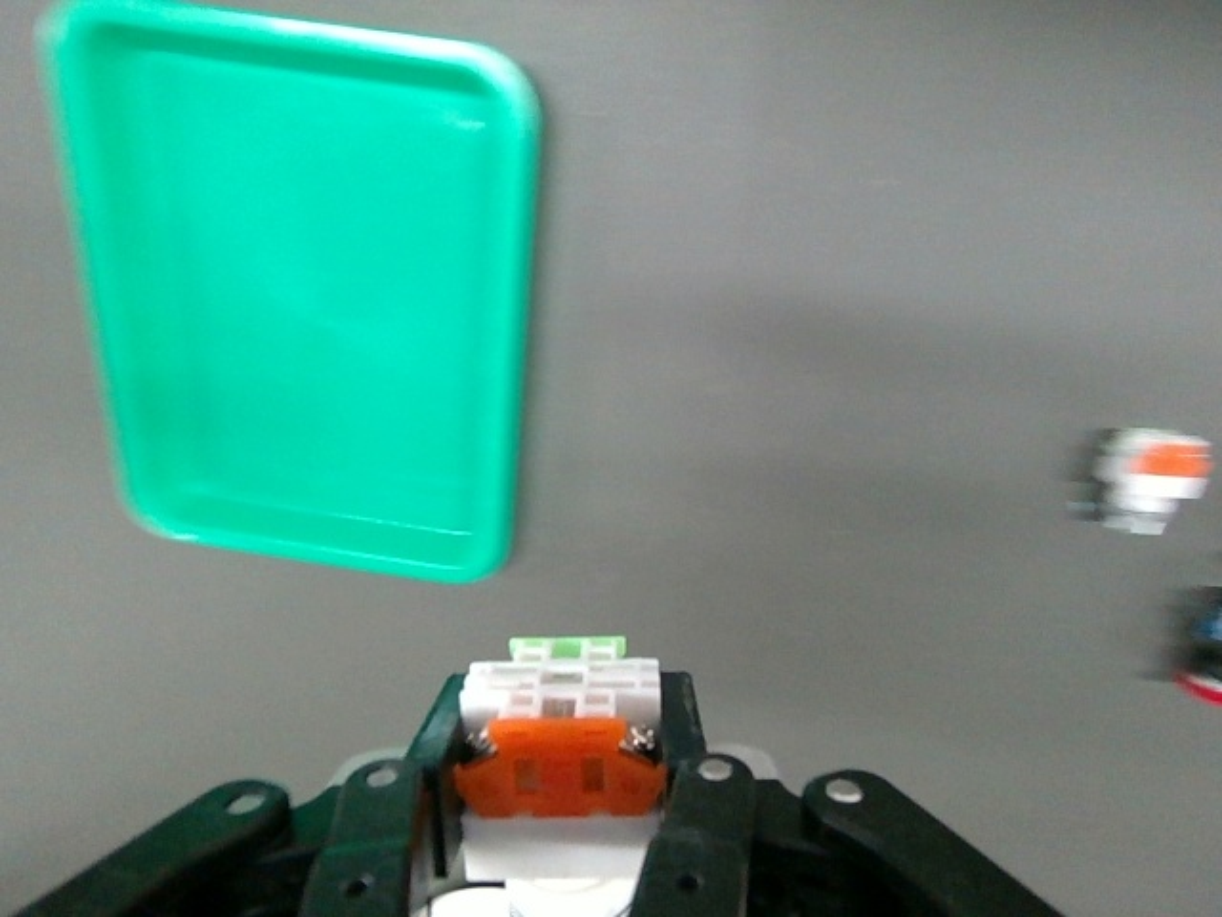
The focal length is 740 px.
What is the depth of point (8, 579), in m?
0.582
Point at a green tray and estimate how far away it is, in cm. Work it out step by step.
Position in the image: (302, 195)
Edge pixels: (85, 275), (525, 305)
Size in the image = √((525 − 85)² + (305 − 275)²) = 441 px
Real size ≈ 26.7 cm
Depth = focal length × real size / size in the image = 740 × 26.7 / 441 = 44.8 cm
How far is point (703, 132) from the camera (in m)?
0.409
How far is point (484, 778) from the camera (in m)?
0.127
